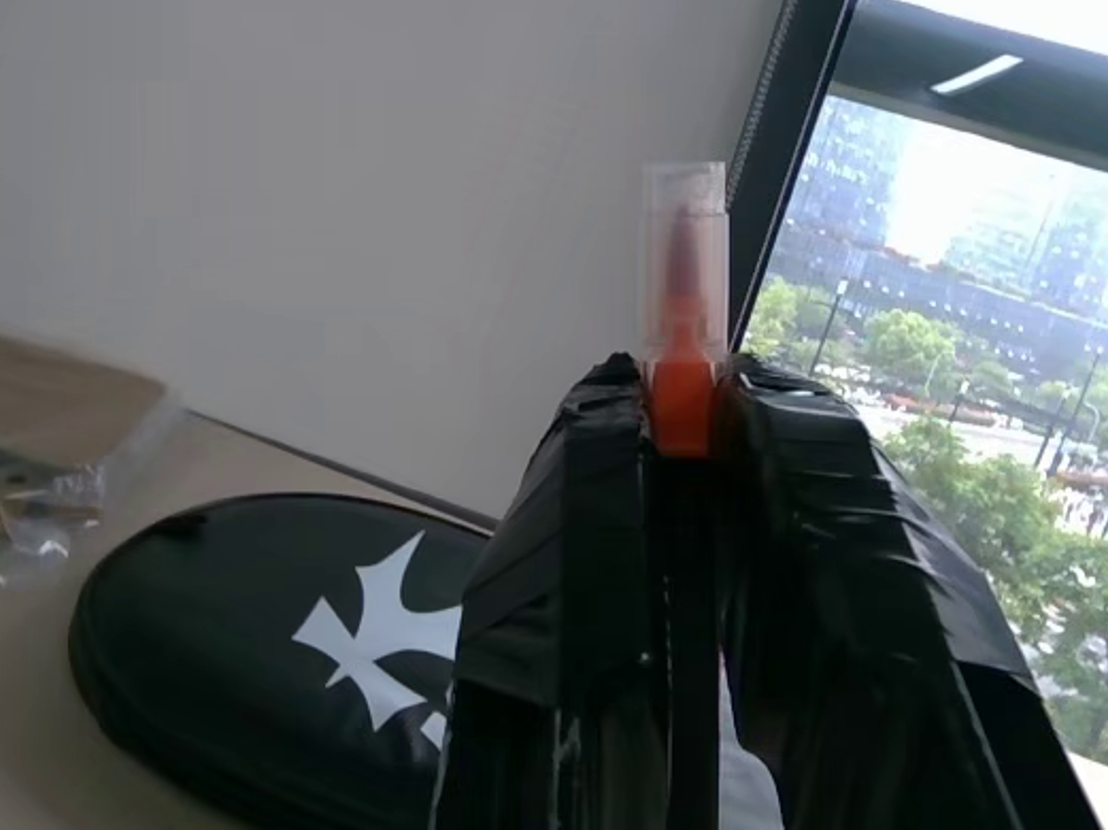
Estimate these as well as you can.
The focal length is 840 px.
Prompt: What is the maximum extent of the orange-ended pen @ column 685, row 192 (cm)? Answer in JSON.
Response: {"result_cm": 3.1}

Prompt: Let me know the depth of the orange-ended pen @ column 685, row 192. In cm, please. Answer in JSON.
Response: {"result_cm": 9.0}

